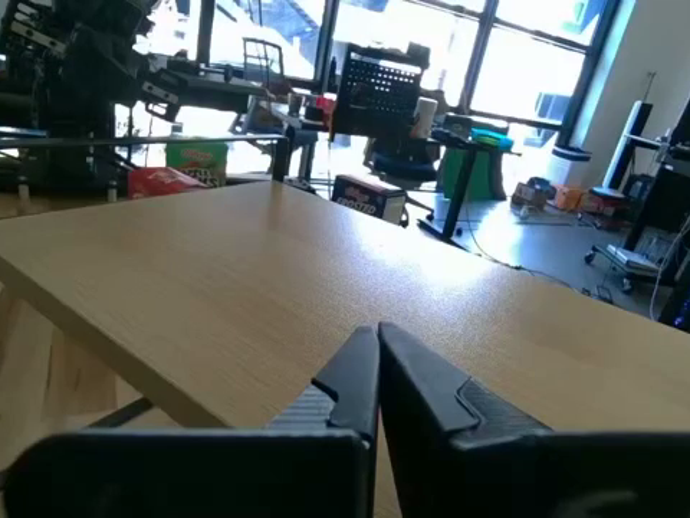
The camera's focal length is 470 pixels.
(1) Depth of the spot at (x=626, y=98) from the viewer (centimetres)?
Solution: About 487.7 cm.
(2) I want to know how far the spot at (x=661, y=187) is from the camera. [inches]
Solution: About 142.8 in.
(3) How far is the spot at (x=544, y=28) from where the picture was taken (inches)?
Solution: About 183.5 in.
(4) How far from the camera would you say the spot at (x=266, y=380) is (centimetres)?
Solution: About 14.7 cm.
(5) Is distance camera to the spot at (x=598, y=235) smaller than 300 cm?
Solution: No.
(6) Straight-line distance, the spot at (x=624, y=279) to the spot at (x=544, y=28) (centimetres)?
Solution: About 275.0 cm.
